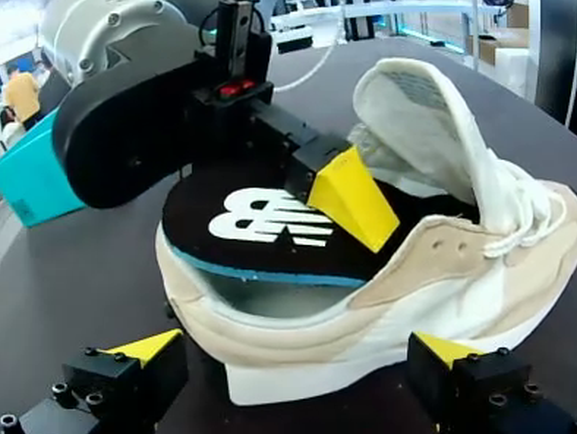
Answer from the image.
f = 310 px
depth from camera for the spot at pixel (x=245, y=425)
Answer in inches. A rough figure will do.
Approximately 6 in
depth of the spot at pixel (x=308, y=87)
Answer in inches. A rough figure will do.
Approximately 23 in
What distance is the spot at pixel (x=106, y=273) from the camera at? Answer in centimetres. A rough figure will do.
Approximately 29 cm
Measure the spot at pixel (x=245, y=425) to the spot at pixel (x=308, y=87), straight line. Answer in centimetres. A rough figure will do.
Approximately 58 cm
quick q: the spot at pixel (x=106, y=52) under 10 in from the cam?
Yes
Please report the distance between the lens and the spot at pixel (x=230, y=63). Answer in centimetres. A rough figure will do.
Approximately 12 cm
